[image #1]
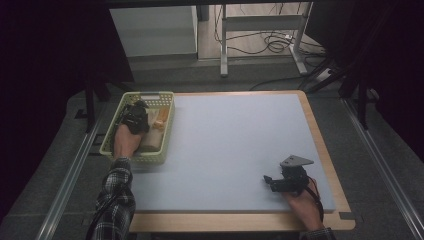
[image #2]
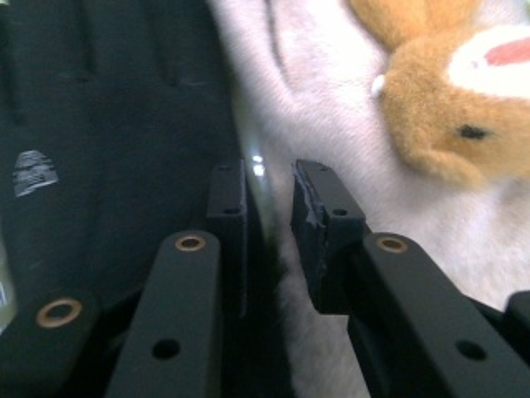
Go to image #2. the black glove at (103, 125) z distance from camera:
4.4 in
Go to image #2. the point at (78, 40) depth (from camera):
4.7 in
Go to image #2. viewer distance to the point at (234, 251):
3.2 in
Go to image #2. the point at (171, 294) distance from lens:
2.4 in
